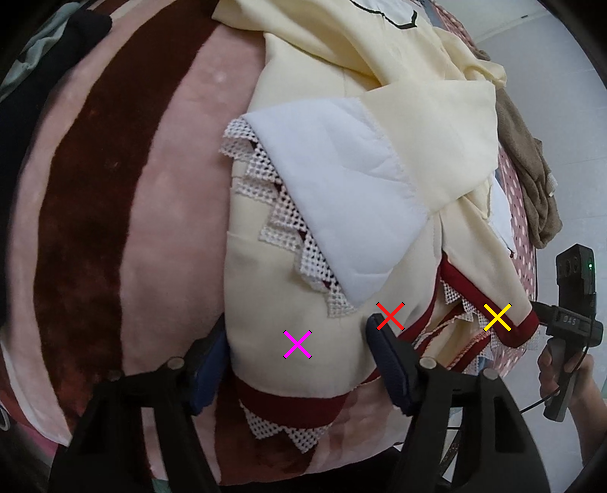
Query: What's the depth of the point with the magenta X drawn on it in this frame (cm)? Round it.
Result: approx. 9 centimetres
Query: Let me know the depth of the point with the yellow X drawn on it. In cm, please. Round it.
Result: approx. 14 centimetres
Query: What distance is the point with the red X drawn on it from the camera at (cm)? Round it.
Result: approx. 12 centimetres
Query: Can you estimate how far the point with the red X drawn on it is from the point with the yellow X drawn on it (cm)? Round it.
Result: approx. 13 centimetres
